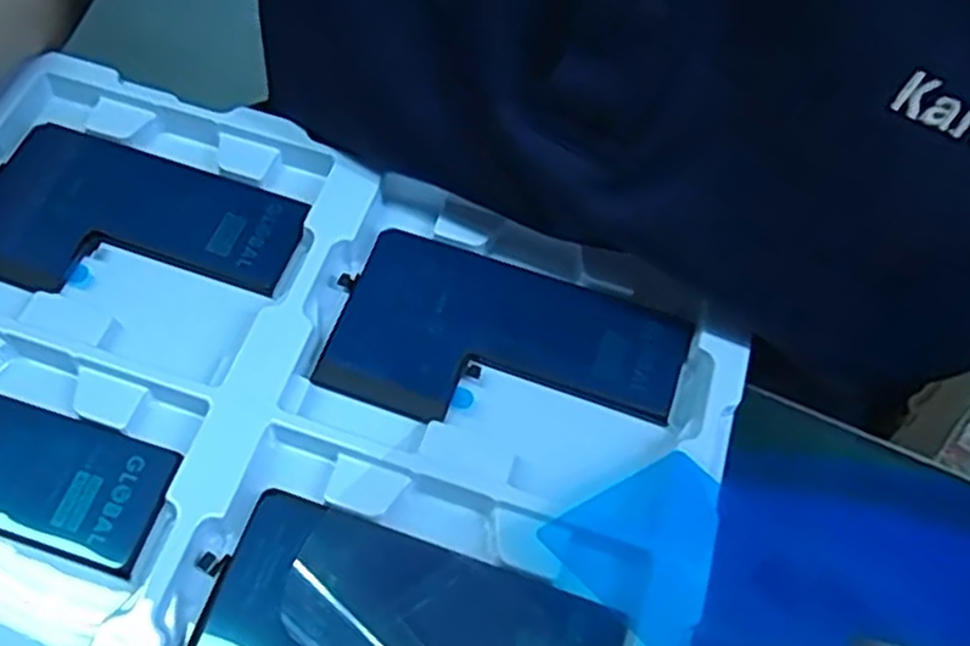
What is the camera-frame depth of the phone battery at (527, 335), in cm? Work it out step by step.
Edges: (344, 302), (672, 404)
Real span across the line of sight ~ 11.1 cm
Span in the image = sqrt((672 - 344)**2 + (404 - 302)**2) = 343 px
Focal length ~ 820 px
Depth = focal length * real span / span in the image = 820 * 11.1 / 343 = 26.5 cm
